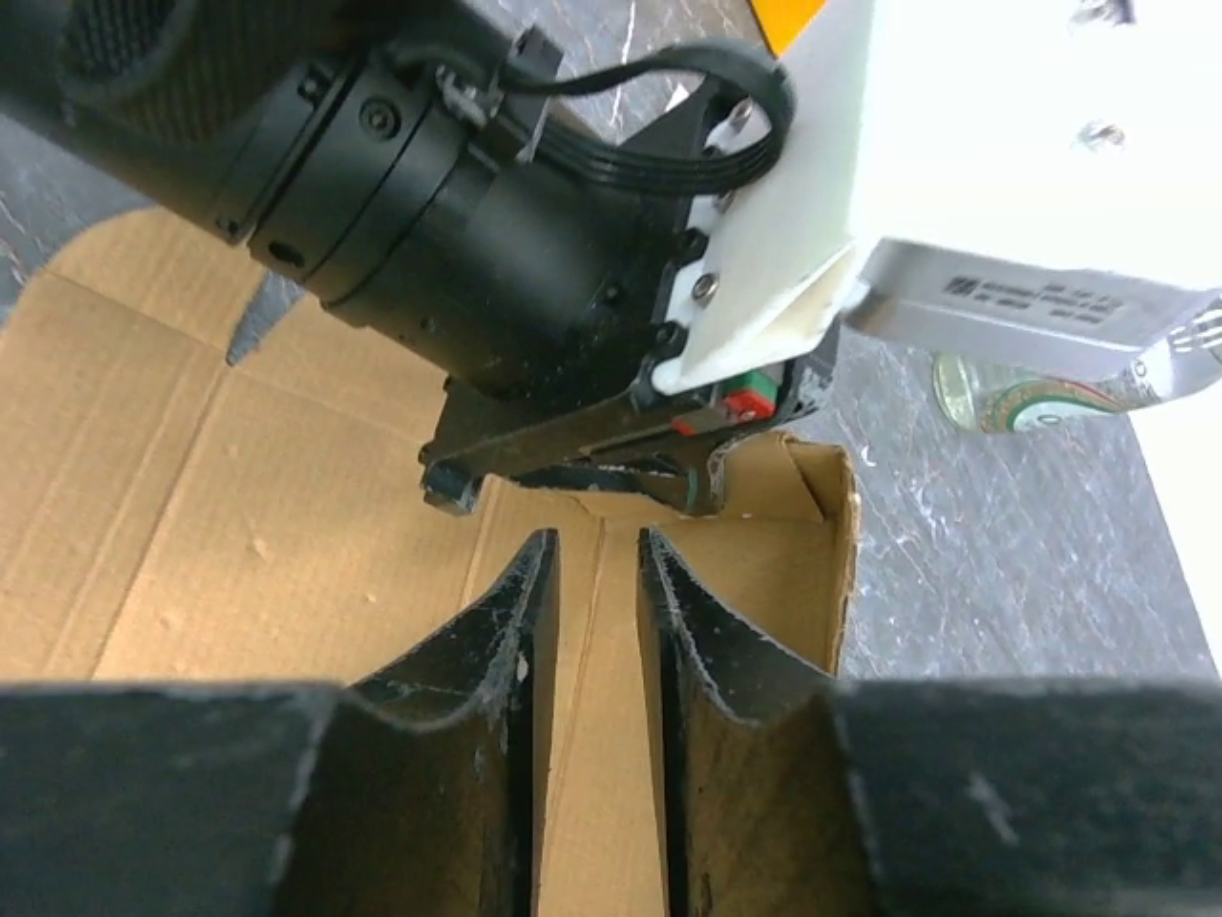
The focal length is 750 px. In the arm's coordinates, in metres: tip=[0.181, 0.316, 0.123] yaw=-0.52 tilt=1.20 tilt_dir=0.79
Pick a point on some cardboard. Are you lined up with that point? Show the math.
Cardboard: pixel (214, 520)
Spot straight below the gripper: (406, 586)
Error right in the image ≈ -0.057 m
Error up in the image ≈ 0.016 m
Image right, in the arm's axes = (cos(yaw), sin(yaw)) = (cos(-0.52), sin(-0.52)) = (0.868, -0.497)
Image up, in the arm's axes = (-sin(yaw), cos(yaw)) = (0.497, 0.868)
Move = error right × image right + error up × image up = -0.057 × (0.868, -0.497) + 0.016 × (0.497, 0.868) = (-0.042, 0.042) m
Goal = tip + move = (0.181, 0.316) + (-0.042, 0.042) = (0.139, 0.358) m
Length of the move = √((-0.042)² + 0.042²) = 0.059 m
Lined up (within 0.02 m)? 0.059 ≥ 0.02, so no
